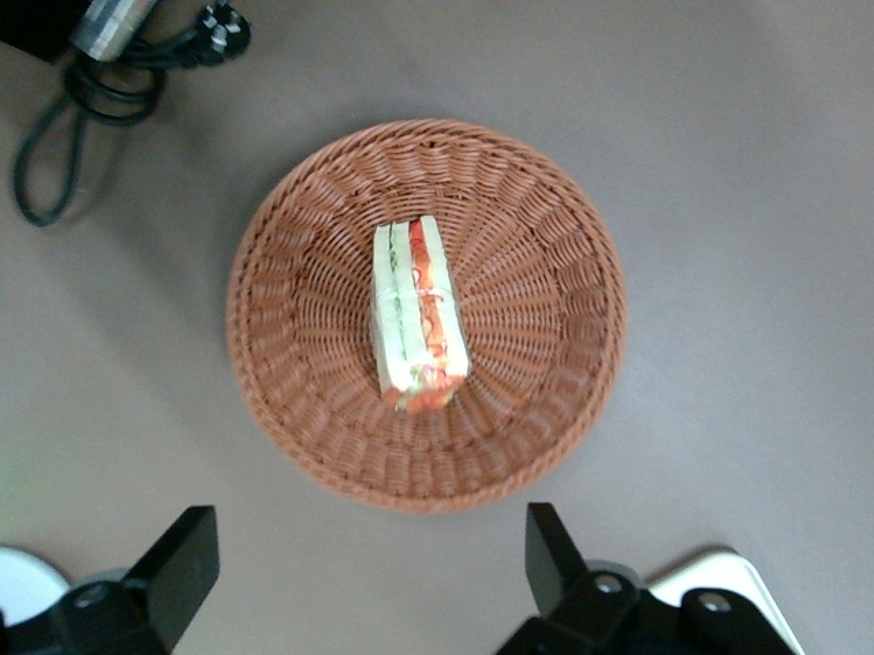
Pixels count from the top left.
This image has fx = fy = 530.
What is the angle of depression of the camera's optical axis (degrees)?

80 deg

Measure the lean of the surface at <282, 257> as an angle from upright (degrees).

25 deg

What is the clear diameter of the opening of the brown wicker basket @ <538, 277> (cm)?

27.4 centimeters

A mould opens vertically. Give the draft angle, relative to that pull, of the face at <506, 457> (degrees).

35 deg

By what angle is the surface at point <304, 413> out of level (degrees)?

58 deg

